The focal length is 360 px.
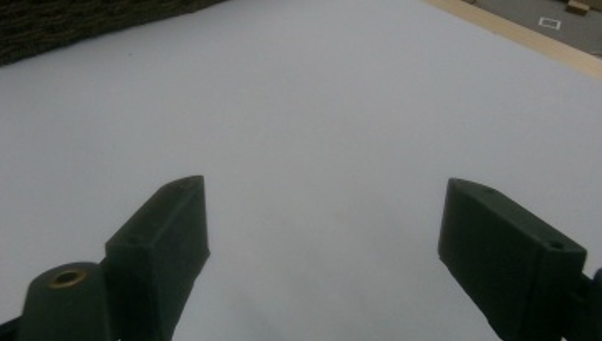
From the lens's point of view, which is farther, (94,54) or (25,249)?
(94,54)

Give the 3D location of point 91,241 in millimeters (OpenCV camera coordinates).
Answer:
(-119, 40, 200)

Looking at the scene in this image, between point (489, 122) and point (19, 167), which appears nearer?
point (19, 167)

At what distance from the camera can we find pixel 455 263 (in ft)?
0.309

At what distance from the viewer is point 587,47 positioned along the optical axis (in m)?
1.706

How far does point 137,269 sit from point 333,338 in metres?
0.134

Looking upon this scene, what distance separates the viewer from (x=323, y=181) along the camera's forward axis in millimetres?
242

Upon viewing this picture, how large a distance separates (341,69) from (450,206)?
0.256 metres

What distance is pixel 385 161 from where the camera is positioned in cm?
25.8

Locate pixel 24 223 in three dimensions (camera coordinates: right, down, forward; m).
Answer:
(-0.162, 0.031, 0.205)

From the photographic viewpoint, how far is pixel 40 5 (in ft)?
0.971

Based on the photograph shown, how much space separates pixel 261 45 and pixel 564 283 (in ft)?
1.063

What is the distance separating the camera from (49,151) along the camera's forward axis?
0.794 ft

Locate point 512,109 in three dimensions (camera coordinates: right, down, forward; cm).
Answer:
(17.7, -5.1, 30.8)

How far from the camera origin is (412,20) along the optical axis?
401 mm

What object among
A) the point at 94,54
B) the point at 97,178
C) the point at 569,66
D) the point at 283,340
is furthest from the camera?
the point at 569,66

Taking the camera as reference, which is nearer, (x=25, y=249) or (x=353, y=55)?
(x=25, y=249)

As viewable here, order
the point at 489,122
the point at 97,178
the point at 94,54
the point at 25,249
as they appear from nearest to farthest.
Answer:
the point at 25,249
the point at 97,178
the point at 489,122
the point at 94,54

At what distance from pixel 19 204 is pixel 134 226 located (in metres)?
0.195

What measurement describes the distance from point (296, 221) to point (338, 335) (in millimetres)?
68

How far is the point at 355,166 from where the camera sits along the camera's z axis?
0.253 metres

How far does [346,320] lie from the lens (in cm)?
18.2

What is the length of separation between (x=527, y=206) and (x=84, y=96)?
0.333 meters
